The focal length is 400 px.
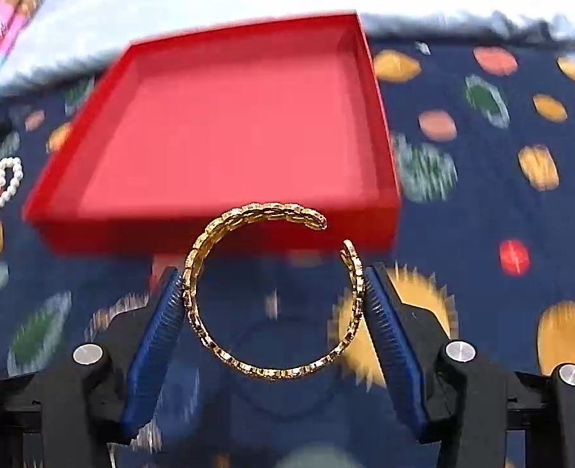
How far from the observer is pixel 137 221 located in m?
0.219

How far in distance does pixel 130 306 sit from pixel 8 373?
0.107 metres

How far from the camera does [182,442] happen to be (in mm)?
186

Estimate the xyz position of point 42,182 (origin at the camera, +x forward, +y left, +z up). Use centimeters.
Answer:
(24.6, 17.5, 3.2)

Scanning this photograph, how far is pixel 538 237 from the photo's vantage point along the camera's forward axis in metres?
0.224

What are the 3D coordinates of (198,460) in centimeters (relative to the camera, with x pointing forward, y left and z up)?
(17.9, 4.4, -11.8)

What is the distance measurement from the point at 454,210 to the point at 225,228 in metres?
0.171

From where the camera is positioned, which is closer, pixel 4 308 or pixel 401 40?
pixel 4 308

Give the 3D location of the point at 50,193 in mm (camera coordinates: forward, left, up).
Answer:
(257, 175, 25)

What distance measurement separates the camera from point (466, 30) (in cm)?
36.3

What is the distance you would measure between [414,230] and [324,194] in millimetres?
66

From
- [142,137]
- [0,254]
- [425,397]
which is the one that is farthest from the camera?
[142,137]

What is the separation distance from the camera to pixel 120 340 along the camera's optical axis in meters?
0.086

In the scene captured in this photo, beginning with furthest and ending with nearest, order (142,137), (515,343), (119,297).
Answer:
(142,137) → (119,297) → (515,343)

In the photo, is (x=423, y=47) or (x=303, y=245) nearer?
(x=303, y=245)

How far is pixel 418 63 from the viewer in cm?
34.9

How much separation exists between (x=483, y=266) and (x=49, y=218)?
0.271m

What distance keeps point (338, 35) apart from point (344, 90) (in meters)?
0.069

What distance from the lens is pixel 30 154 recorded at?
35.7cm

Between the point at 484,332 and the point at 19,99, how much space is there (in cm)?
58.3

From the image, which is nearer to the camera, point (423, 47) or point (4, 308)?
point (4, 308)

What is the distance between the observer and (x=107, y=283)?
24.8 cm

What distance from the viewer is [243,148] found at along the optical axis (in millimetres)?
309
